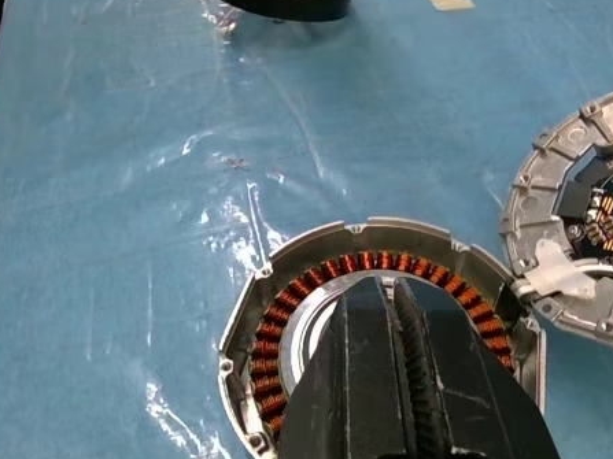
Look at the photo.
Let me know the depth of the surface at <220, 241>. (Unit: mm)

236 millimetres

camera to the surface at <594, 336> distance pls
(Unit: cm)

14 centimetres

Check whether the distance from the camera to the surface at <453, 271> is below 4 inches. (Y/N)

N

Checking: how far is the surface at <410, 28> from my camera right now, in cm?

34 centimetres

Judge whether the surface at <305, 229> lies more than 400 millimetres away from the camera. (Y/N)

N

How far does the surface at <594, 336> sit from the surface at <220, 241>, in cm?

15 centimetres

